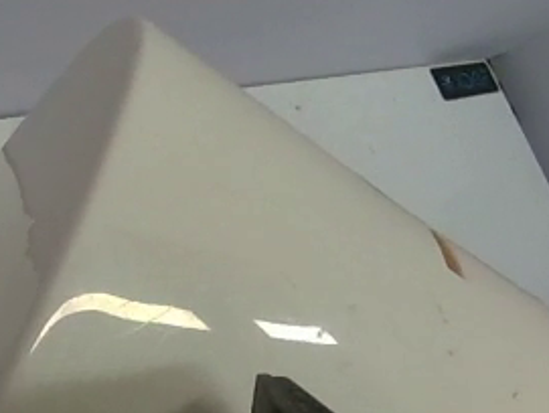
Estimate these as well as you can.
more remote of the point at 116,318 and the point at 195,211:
The point at 195,211.
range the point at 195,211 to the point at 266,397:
5 cm.
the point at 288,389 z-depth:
14 cm.
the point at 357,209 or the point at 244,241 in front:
The point at 244,241.
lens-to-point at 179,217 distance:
16 cm.
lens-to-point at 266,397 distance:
14 cm.
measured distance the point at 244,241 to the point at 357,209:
5 cm.
